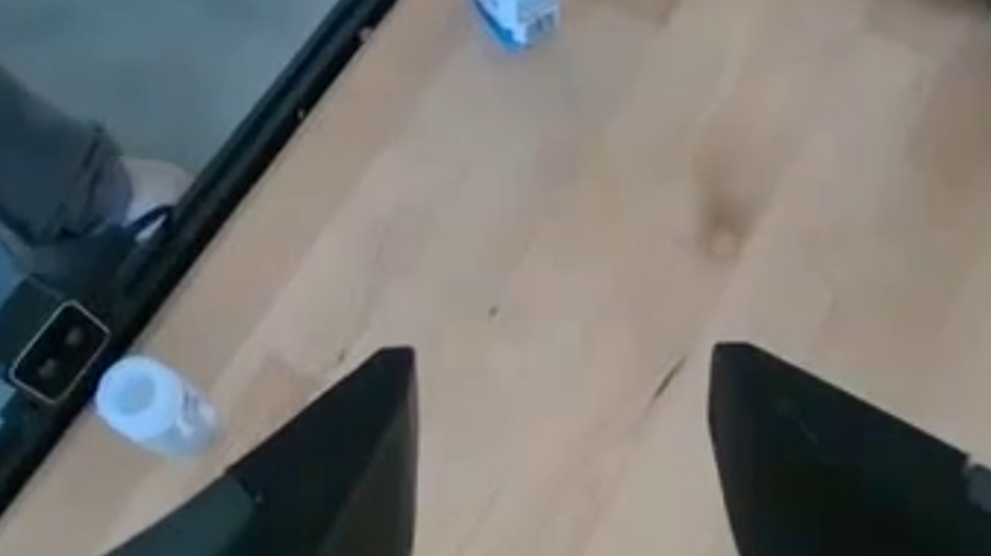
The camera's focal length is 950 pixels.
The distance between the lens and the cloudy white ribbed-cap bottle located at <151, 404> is 40 cm.
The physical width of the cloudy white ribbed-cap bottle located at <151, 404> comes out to 3 cm.
